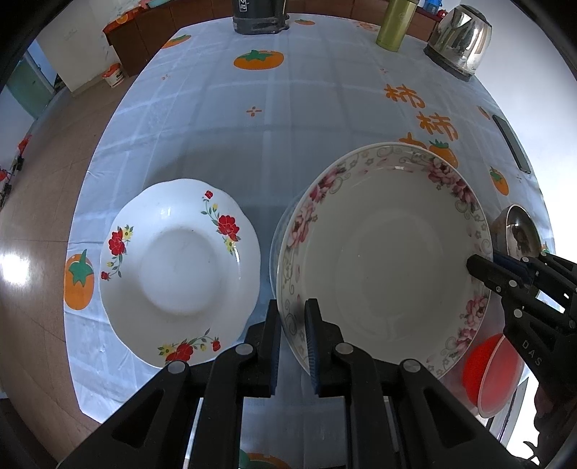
For point <167, 325> and point <428, 299>, how much farther from the camera is the first? Use inches. Leave out the unit.

1.3

How far apart are point <241, 226> and point <428, 299> in real space, point to point? Use inches. Leave out the unit.

6.6

Report the depth difference of point <241, 226> with respect to point <239, 331>. Use inches. Leave out the unit.

1.0

What's the straight distance from point <167, 325> over to point <234, 314>? Use inches. Leave out the unit.

3.0

Tell me the distance from the viewpoint to point <234, 314>. Use inches. Leave out the unit.

6.9

